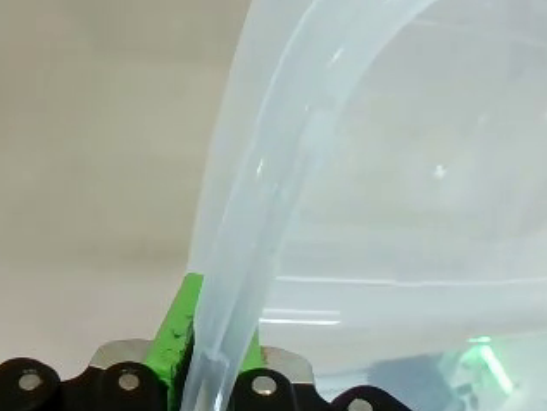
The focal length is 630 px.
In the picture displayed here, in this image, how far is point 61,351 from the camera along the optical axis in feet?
1.168

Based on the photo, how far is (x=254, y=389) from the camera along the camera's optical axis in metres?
0.111

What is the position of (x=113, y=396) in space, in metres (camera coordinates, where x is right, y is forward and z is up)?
(-0.026, 0.101, -0.033)

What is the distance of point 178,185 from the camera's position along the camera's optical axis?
1.083ft

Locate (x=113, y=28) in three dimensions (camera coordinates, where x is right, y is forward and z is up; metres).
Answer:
(-0.075, 0.281, 0.084)

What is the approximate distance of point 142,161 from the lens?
12.52 inches

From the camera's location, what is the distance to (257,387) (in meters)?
0.112

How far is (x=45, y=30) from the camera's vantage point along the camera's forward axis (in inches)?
10.43

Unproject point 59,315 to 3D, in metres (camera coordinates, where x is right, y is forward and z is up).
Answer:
(-0.122, 0.343, -0.065)

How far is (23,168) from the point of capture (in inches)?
11.40

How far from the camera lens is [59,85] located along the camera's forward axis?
279 millimetres

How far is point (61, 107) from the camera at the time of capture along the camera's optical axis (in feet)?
0.931
